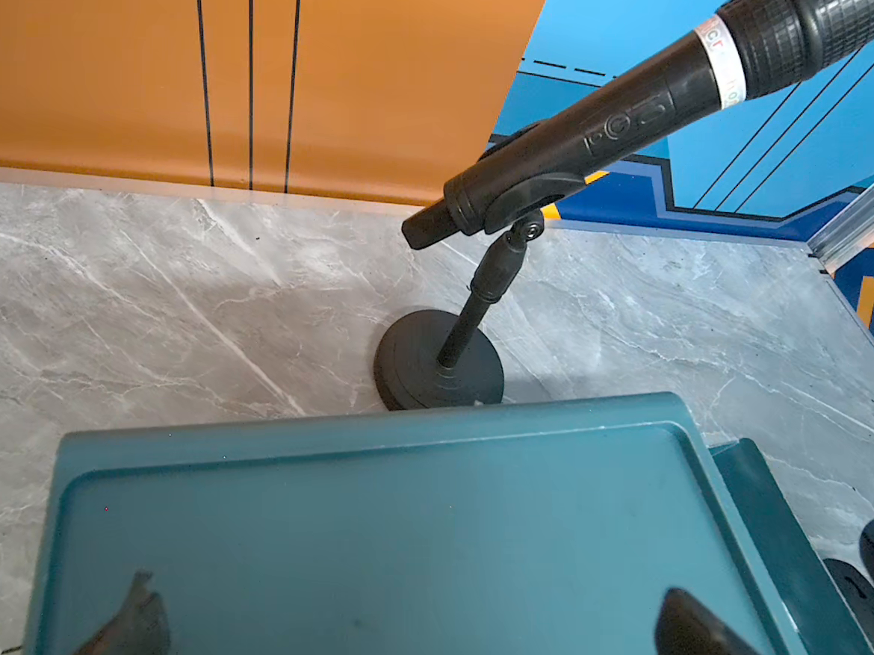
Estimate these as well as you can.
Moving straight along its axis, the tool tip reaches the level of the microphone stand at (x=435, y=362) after 12.0 inches.
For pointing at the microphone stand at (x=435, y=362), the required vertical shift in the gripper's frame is down.
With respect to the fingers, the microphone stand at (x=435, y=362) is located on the right.
